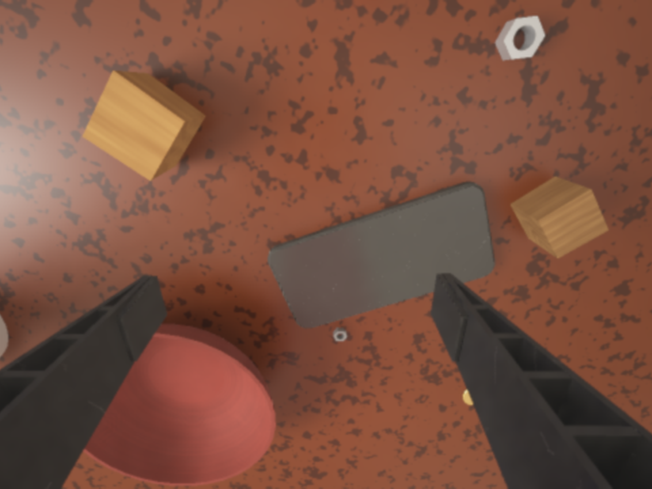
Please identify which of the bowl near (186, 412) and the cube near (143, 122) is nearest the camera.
cube
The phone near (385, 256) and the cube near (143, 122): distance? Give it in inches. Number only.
6.7
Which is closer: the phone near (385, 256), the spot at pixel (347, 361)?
phone near (385, 256)
